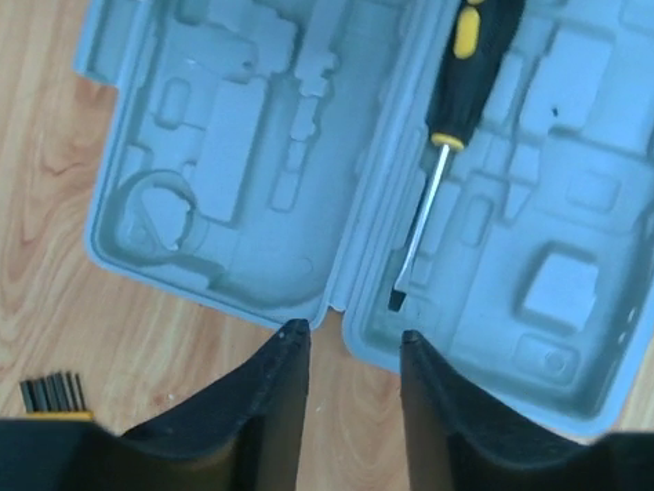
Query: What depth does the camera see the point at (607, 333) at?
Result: 8.8 inches
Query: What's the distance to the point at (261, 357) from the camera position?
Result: 4.4 inches
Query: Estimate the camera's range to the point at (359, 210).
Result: 9.1 inches
